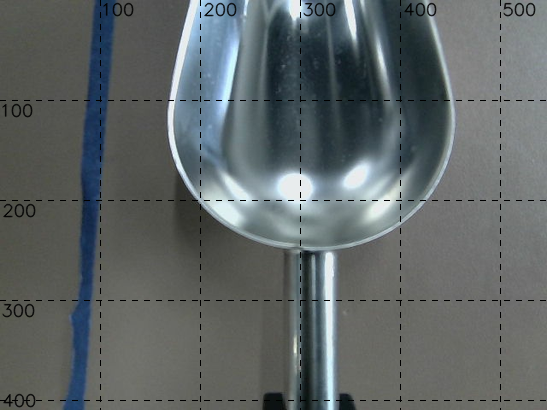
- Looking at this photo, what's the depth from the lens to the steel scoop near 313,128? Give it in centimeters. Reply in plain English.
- The depth at the steel scoop near 313,128 is 14.9 cm.
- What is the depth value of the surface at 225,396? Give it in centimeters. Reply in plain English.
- Measured from the camera, the surface at 225,396 is 18.6 cm away.
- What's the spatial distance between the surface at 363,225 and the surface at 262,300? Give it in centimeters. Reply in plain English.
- The segment joining the surface at 363,225 and the surface at 262,300 has a length of 7.0 cm.
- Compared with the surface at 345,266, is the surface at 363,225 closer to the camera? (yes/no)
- Yes.
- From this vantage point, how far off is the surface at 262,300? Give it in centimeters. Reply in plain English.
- The z-distance from the camera to the surface at 262,300 is 18.5 cm.
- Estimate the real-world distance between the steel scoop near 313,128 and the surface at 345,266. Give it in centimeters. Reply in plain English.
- A straight line from the steel scoop near 313,128 to the surface at 345,266 would be 7.0 cm long.
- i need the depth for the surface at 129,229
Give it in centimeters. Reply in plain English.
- The camera's distance to the surface at 129,229 comes out to 18.3 cm.
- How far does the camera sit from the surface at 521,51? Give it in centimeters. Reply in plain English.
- Along the camera's viewing axis, the surface at 521,51 is 18.2 cm out.
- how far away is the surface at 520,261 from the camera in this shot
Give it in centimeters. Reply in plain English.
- The surface at 520,261 sits 18.6 cm from the camera.
